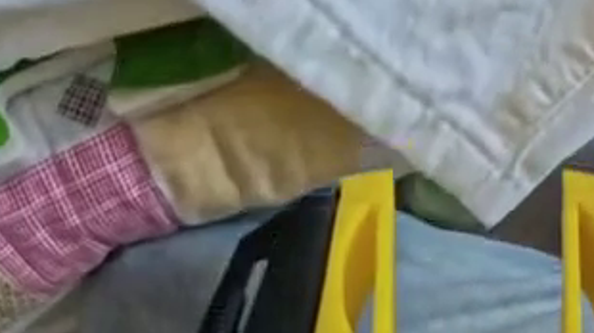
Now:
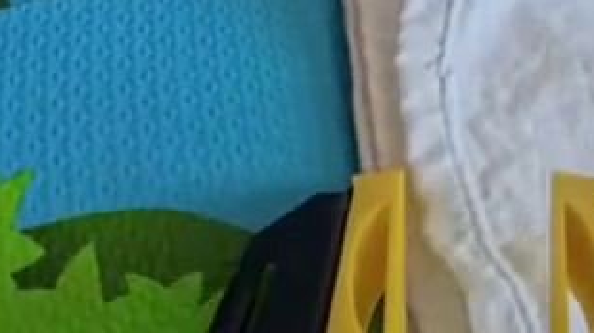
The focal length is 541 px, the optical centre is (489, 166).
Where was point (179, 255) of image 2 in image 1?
out of view
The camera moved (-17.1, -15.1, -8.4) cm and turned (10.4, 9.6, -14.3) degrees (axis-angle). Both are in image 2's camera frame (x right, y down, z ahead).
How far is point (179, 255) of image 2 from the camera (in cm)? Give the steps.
Match in image 1: out of view, so can't triangulate
Depth: about 16.5 cm
